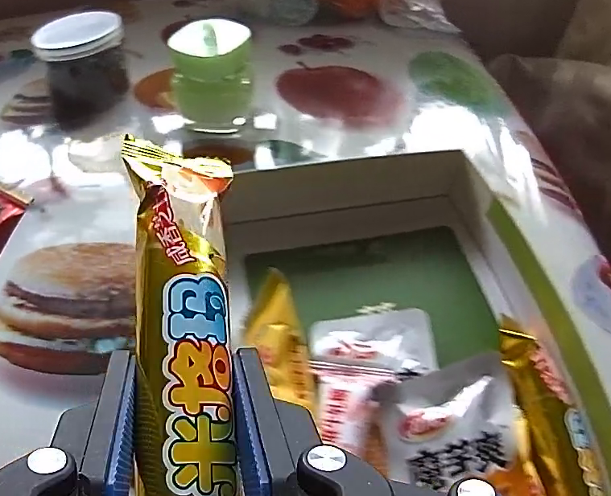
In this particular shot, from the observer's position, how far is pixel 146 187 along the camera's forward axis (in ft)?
0.422

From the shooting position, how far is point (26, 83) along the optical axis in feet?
1.212

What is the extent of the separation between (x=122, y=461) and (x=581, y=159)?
58.3 cm

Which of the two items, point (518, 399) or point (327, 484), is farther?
point (518, 399)

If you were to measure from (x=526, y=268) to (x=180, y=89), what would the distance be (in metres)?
0.234

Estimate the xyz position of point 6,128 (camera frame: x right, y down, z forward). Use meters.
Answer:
(-0.226, -0.094, 0.323)

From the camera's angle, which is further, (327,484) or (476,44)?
(476,44)

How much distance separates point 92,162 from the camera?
0.978 ft

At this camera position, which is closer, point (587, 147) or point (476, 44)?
point (587, 147)

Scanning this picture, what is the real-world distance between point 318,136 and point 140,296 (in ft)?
0.773

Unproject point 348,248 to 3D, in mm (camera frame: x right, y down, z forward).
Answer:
(23, 0, 259)

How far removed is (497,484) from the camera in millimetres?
158

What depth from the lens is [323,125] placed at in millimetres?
337

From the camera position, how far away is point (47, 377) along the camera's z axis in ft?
0.647

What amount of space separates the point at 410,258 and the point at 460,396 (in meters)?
0.093

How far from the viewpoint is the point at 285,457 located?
0.267 ft

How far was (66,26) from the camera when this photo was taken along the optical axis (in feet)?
1.044
